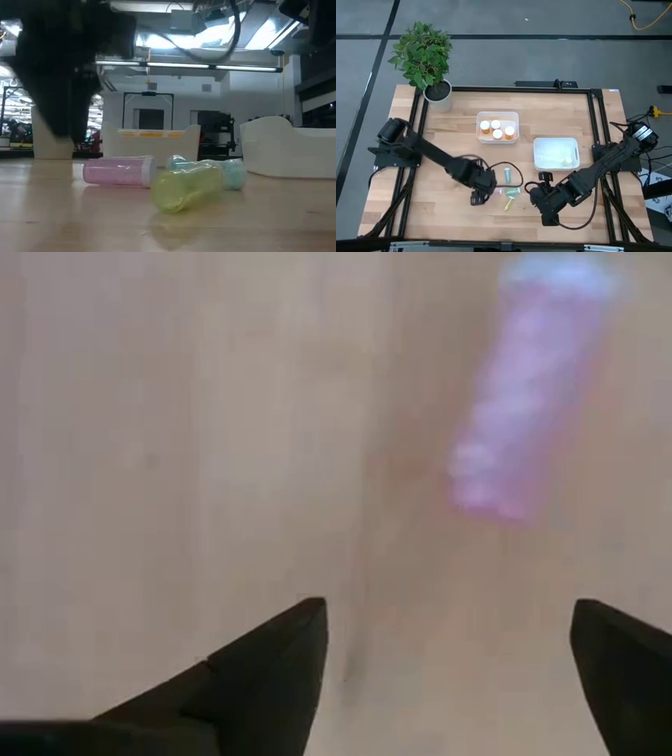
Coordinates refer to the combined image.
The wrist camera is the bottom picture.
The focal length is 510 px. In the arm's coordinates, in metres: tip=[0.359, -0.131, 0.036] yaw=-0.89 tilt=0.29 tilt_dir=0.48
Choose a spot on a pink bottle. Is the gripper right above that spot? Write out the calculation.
Pink bottle: at (522, 404)
Going straight down, the gripper lands at: (427, 596)
Gap right in the image ≈ 0.027 m
Gap up in the image ≈ 0.057 m
Image right, in the arm's axes = (cos(yaw), sin(yaw)) = (cos(-0.89), sin(-0.89)) = (0.629, -0.777)
Image up, in the arm's axes = (-sin(yaw), cos(yaw)) = (0.777, 0.629)
Move = gap right × image right + gap up × image up = 0.027 × (0.629, -0.777) + 0.057 × (0.777, 0.629) = (0.061, 0.015) m
New position = tip + move = (0.359, -0.131) + (0.061, 0.015) = (0.420, -0.116) m
Length of the move = √(0.061² + 0.015²) = 0.063 m
Lined up (within 0.02 m)? 0.063 ≥ 0.02, so no
